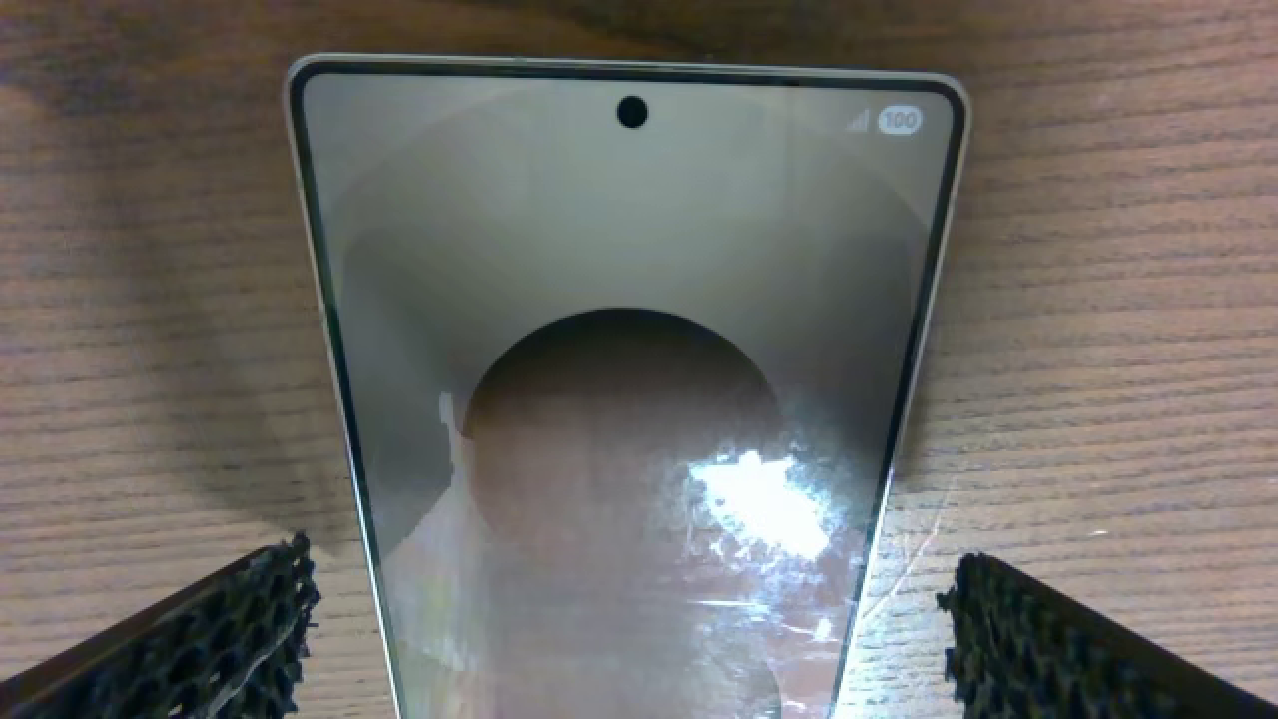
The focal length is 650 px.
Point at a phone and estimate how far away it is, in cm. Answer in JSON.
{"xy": [628, 240], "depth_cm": 8.8}
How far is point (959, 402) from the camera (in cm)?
10.1
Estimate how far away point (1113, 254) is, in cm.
9.2
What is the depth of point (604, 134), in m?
0.082
